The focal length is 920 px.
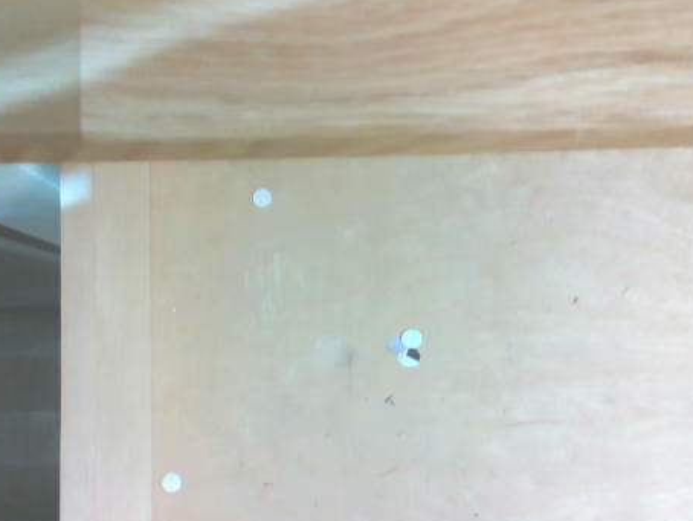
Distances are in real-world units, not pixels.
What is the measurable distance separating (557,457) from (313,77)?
246 millimetres

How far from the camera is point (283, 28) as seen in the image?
0.213 meters

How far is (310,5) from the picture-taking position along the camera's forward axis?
21.3cm

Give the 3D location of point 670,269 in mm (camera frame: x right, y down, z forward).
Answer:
(139, 4, 403)

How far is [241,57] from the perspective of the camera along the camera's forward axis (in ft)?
0.701

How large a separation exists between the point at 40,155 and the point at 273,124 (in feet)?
0.179

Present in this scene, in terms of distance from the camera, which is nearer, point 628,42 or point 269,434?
point 628,42

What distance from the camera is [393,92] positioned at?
0.213m

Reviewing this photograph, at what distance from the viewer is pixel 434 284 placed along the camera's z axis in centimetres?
40.4

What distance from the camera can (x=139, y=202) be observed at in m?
0.402

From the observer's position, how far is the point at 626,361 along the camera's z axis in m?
0.401

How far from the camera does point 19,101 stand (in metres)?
0.214

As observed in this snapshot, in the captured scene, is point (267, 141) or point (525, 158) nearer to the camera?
point (267, 141)

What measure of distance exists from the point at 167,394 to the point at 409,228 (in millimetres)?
128

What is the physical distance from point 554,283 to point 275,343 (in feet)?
0.406

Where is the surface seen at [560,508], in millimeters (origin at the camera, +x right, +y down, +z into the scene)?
(92, 106, 398)

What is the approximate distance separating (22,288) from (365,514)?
3.243 feet

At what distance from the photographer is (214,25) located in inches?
8.43

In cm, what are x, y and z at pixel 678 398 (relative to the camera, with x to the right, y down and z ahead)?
(14.1, 5.9, 40.0)

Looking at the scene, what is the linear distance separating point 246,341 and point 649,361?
0.569 ft

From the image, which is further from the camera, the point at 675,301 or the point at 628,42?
the point at 675,301
